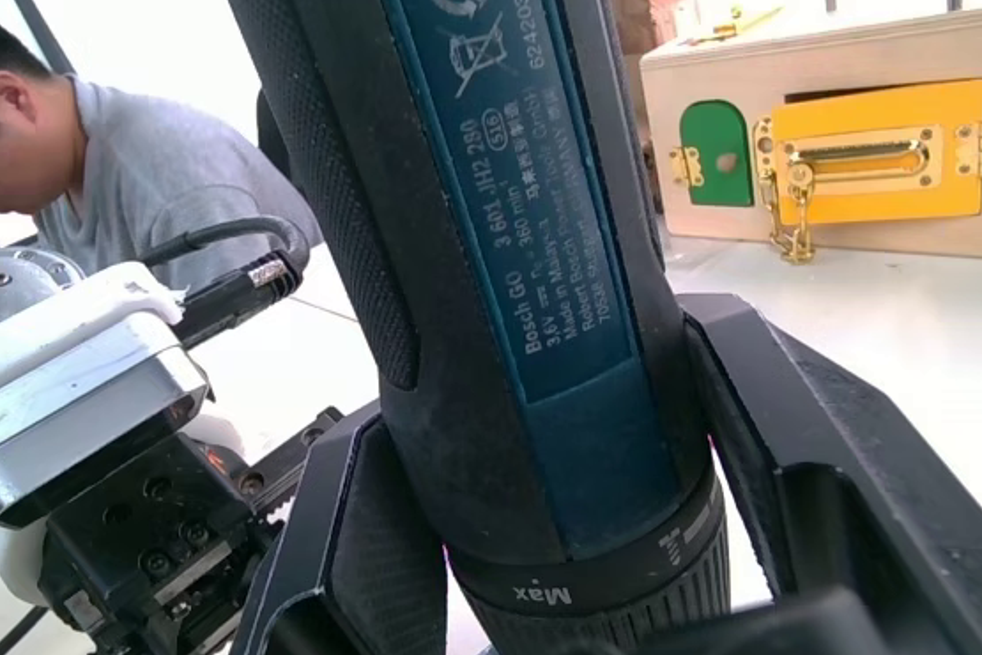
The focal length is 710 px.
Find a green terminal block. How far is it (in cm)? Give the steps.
Pixel: (713, 128)
Edges: (710, 102), (722, 206)
Span in the image = √((722 − 710)² + (206 − 102)²) = 105 px
True span ≈ 6.5 cm
Distance = focal length × true span / span in the image = 710 × 6.5 / 105 = 44.0 cm
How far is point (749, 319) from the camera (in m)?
0.077
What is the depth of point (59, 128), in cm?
83.2
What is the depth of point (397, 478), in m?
0.082
